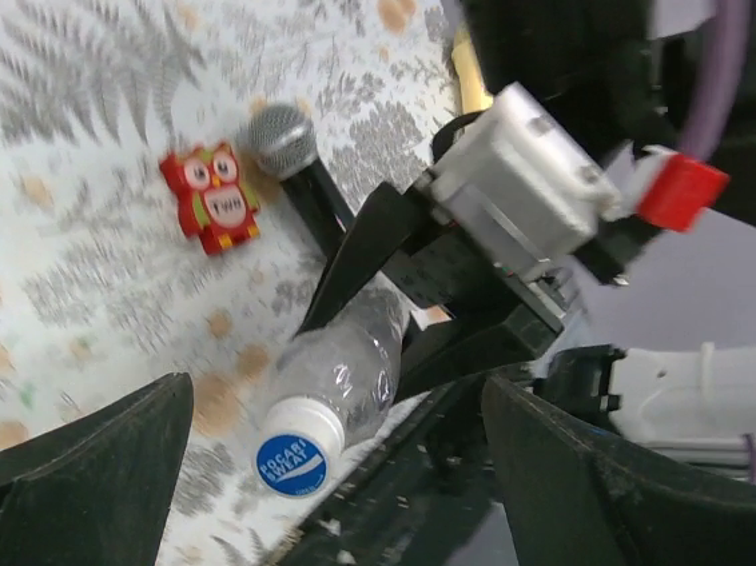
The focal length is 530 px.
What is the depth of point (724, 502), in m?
0.062
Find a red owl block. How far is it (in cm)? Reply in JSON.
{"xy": [217, 206], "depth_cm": 34.6}
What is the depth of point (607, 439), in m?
0.098
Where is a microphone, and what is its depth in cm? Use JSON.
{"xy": [279, 132], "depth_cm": 36.0}
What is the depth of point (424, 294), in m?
0.269
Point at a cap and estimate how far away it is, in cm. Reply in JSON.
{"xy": [303, 439], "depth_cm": 17.4}
